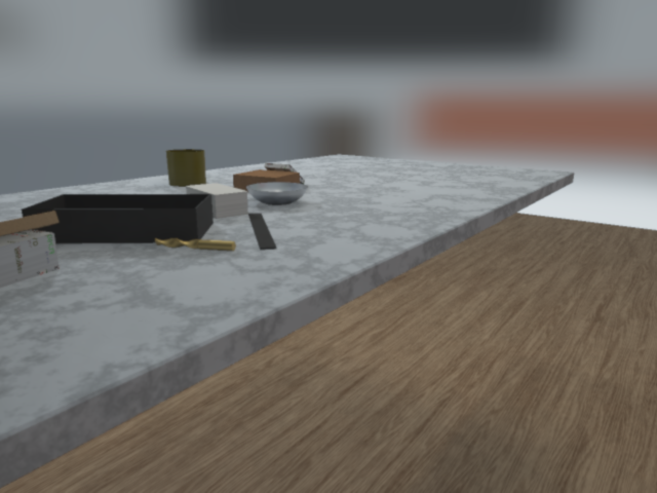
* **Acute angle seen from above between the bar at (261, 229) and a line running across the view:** 77°
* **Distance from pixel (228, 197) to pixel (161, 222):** 16 cm
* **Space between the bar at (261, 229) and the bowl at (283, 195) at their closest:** 6 cm
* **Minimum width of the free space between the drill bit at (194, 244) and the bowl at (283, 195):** 25 cm
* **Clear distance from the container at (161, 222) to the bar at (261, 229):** 5 cm
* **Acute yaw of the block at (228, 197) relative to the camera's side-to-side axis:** 51°
